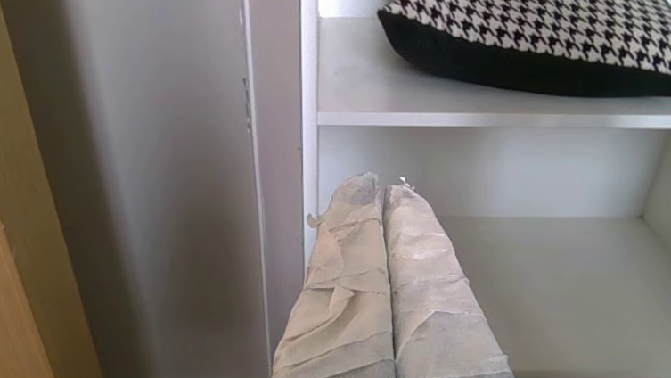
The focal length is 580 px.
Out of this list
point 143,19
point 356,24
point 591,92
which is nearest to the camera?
point 143,19

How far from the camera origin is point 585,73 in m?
0.726

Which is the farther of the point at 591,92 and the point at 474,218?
the point at 474,218

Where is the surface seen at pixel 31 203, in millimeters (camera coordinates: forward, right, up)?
(302, -161, -8)

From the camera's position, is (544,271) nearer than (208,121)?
No

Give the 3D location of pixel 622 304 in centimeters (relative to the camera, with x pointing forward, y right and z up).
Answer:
(108.0, 52.7, -21.4)

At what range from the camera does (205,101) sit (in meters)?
0.570

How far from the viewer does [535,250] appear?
47.78 inches

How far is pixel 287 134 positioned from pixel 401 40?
22.7 cm

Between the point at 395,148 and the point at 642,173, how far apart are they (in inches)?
21.24

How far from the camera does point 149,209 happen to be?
2.059 feet

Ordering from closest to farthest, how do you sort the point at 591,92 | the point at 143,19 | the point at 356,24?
1. the point at 143,19
2. the point at 591,92
3. the point at 356,24

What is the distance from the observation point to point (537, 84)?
29.63 inches

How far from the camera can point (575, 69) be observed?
0.724 m

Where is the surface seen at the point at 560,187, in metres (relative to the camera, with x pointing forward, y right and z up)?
(1.281, 0.484, 0.001)

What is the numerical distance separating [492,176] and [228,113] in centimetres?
81.4

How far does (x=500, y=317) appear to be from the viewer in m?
1.040

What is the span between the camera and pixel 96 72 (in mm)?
550

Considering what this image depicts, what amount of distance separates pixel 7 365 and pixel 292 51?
0.356m

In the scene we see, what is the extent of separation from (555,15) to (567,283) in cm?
58.3

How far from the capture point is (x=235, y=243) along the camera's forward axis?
0.657m

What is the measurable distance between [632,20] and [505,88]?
0.547 feet

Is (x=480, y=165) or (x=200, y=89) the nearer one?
(x=200, y=89)
